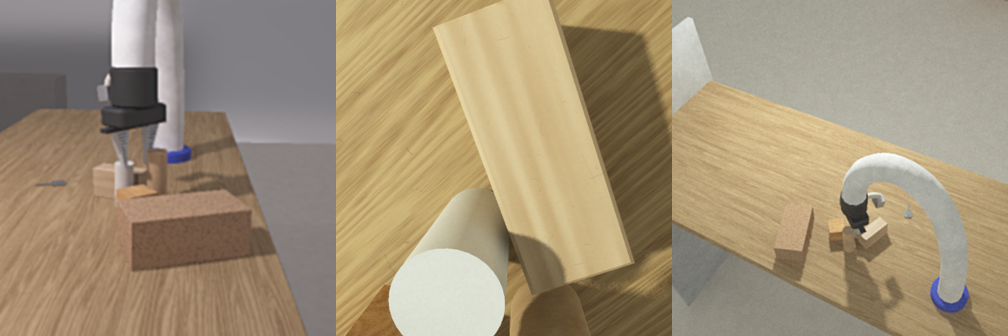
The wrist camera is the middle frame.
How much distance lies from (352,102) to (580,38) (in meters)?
0.089

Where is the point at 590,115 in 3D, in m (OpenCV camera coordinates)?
(0.033, -0.020, 0.141)

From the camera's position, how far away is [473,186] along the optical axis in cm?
14.8

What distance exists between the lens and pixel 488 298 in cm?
8.6

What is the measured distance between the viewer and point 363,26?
140 mm

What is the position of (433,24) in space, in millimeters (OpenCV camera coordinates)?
(-26, -52, 138)

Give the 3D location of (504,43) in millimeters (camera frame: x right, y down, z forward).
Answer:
(0, -31, 95)

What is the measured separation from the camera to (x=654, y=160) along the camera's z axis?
0.143 m

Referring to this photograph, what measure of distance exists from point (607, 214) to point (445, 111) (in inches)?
2.93

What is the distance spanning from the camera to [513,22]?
94 millimetres

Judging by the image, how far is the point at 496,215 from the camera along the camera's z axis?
0.123 m

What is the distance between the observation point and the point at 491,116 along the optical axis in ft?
0.321

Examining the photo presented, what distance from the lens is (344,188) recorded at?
5.90 inches

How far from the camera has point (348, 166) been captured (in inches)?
5.84
